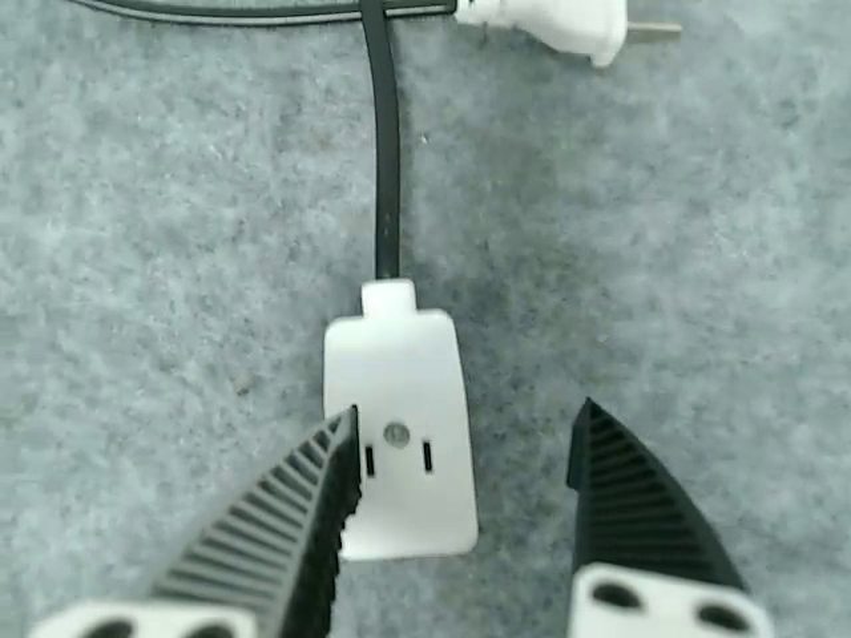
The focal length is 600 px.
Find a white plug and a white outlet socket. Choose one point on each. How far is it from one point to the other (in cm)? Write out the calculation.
White plug: at (583, 27), depth ~ 15.1 cm
White outlet socket: at (391, 358), depth ~ 13.5 cm
Gap across the image ~ 9.4 cm
Depth gap = 15.1 - 13.5 = 1.6 cm
Straight-line distance = sqrt(gap across the image**2 + depth gap**2) = sqrt(9.4**2 + 1.6**2) = 9.5 cm
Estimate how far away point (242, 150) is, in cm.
15.7
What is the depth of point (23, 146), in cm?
15.6
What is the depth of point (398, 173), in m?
0.154
